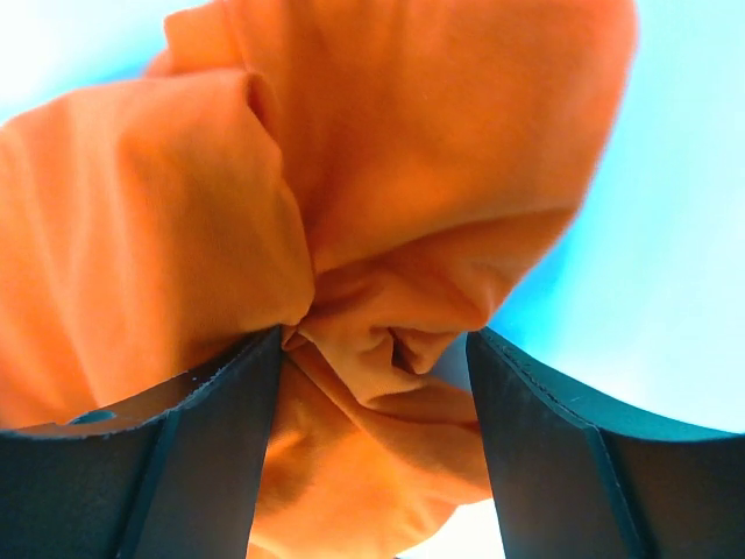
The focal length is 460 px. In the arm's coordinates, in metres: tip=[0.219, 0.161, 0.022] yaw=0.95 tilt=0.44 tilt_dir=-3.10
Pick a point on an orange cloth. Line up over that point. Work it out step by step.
Orange cloth: at (345, 171)
Going straight down, the gripper lands at: (374, 334)
Error right in the image ≈ -0.006 m
Error up in the image ≈ 0.055 m
Image right, in the arm's axes = (cos(yaw), sin(yaw)) = (cos(0.95), sin(0.95)) = (0.582, 0.813)
Image up, in the arm's axes = (-sin(yaw), cos(yaw)) = (-0.813, 0.582)
Move = error right · image right + error up · image up = -0.006 · (0.582, 0.813) + 0.055 · (-0.813, 0.582) = (-0.048, 0.027) m
New position = tip + move = (0.219, 0.161) + (-0.048, 0.027) = (0.171, 0.188) m
Distance to move = √((-0.048)² + 0.027²) = 0.055 m
Lined up before moving (within 0.02 m)? 0.055 ≥ 0.02, so no
